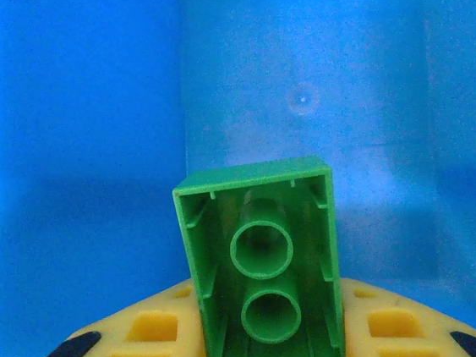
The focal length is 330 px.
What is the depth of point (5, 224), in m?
0.071
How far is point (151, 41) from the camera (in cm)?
14.3
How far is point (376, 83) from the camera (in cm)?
16.4
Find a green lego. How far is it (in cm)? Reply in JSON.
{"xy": [286, 243], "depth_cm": 8.2}
